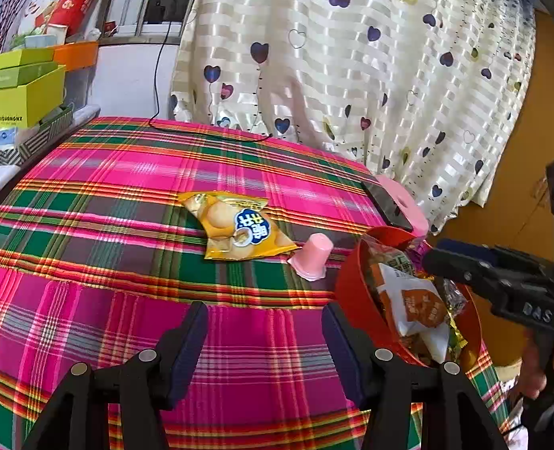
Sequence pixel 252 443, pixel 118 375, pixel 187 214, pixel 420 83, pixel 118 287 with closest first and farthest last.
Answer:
1. pixel 118 375
2. pixel 252 443
3. pixel 118 287
4. pixel 187 214
5. pixel 420 83

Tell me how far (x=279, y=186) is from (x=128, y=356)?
0.337 meters

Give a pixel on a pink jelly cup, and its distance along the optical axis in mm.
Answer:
(312, 254), 256 mm

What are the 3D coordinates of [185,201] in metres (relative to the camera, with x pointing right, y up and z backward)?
(-0.095, 0.026, -0.243)

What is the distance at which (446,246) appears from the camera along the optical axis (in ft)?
0.572

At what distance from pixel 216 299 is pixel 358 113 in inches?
28.70

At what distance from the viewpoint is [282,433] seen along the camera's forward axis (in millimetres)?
133

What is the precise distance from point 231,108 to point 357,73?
0.380 metres

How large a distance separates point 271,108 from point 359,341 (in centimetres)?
66.2

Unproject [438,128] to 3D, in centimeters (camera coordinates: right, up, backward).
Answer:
(58.3, 35.7, -69.5)

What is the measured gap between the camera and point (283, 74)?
0.543 meters

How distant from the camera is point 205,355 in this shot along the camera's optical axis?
16.7 cm

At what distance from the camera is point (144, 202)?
10.88 inches

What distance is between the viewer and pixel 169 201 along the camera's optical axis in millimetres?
292

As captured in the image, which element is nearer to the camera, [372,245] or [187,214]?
[372,245]

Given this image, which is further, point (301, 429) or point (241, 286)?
point (241, 286)

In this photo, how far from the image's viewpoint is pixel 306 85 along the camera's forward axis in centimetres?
55.6

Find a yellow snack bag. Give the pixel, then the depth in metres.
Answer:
[233, 226], 0.228 metres

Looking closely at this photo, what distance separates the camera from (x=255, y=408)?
14.5 centimetres
